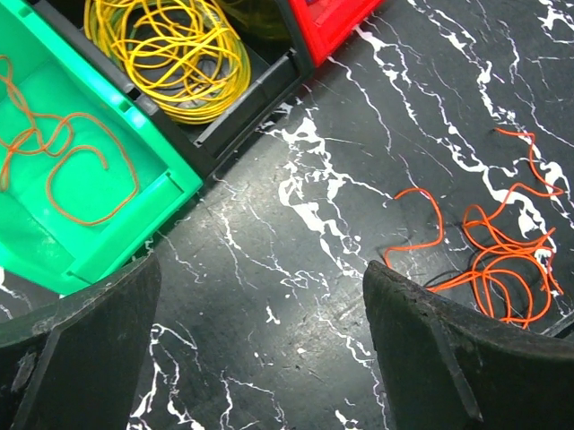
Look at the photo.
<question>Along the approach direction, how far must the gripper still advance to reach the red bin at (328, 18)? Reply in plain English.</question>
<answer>To be level with the red bin at (328, 18), the gripper must still advance 209 mm.</answer>
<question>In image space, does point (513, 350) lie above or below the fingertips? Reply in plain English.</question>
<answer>Point (513, 350) appears below the fingertips in the picture.</answer>
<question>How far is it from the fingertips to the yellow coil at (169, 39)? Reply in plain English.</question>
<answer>Measured from the fingertips, the yellow coil at (169, 39) is 226 mm away.</answer>
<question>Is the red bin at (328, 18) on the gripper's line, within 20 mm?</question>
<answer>no</answer>
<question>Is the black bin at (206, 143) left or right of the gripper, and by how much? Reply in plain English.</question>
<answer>To be in line with the black bin at (206, 143), the fingertips should slide 38 mm to the left.</answer>
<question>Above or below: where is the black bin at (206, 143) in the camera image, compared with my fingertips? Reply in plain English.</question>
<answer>The black bin at (206, 143) appears above the fingertips in the camera image.</answer>
